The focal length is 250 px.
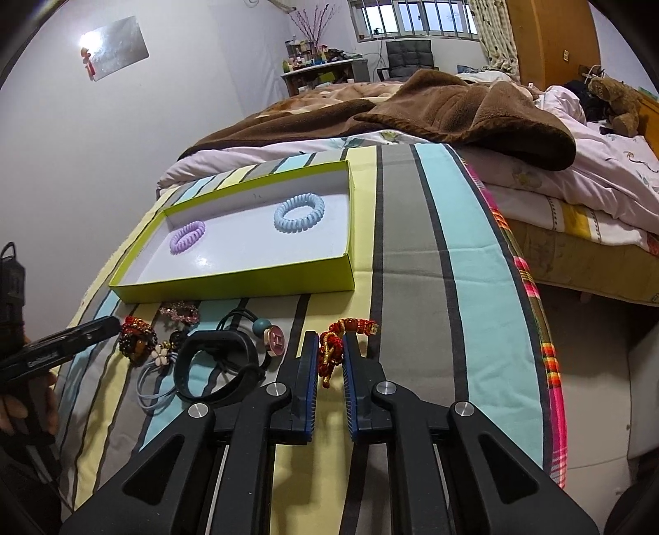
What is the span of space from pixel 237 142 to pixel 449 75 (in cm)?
65.6

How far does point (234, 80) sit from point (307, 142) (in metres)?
1.621

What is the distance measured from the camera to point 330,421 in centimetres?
11.9

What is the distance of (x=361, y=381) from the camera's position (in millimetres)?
83

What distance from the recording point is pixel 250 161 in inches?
22.36

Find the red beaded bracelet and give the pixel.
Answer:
[335,346]

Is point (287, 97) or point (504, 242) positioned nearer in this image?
point (504, 242)

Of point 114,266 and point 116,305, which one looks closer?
point 116,305

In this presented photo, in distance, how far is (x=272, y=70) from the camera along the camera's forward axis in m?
1.717

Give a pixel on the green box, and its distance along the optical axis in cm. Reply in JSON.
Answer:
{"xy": [231, 284], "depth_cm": 18.1}

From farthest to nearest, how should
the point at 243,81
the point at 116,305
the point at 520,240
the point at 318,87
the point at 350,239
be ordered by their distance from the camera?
the point at 318,87, the point at 243,81, the point at 520,240, the point at 116,305, the point at 350,239

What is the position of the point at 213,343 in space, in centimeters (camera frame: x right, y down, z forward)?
(-7.6, 4.4, 15.3)

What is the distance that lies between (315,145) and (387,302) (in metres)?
0.466

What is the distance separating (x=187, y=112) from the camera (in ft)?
3.845

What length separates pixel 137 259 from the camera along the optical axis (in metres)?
0.263

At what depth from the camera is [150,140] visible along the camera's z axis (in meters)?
1.015

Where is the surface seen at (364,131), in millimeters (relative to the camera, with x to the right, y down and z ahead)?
(87, -339, 521)

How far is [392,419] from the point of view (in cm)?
6.7

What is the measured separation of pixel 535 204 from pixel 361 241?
41.8 centimetres
